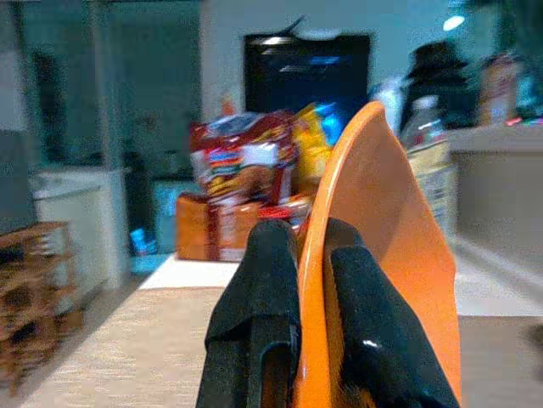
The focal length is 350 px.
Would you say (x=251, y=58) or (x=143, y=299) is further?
(x=251, y=58)

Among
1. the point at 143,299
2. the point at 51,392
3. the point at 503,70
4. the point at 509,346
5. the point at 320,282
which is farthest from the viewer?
the point at 503,70

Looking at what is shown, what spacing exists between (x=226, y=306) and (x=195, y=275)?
54.9cm

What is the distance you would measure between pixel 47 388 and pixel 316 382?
1.183 feet

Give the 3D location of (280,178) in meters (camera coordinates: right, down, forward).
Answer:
(0.011, -0.043, 0.620)

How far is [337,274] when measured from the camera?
6.9 cm

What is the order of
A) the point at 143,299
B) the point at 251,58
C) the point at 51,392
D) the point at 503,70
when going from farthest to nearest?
the point at 251,58 → the point at 503,70 → the point at 143,299 → the point at 51,392

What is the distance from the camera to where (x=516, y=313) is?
1.436 feet

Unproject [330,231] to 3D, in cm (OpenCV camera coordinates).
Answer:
(1.4, 0.7, 8.3)

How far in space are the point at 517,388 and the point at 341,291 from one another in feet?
1.163

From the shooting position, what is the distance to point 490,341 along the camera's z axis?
1.247ft

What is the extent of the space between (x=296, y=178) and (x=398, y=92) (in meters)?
0.352

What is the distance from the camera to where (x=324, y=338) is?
0.067m

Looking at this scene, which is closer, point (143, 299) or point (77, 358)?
point (77, 358)

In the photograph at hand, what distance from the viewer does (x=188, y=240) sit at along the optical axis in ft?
2.130

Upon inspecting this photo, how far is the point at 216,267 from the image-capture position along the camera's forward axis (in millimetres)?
631

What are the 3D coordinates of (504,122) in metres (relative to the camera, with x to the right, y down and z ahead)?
(0.388, -0.134, 0.571)

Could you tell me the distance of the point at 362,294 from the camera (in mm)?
63

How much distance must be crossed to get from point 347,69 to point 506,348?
0.616 meters

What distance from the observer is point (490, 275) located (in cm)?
54.4

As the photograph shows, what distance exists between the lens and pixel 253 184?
62.4 cm

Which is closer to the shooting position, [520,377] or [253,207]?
[520,377]

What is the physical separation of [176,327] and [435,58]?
1045mm
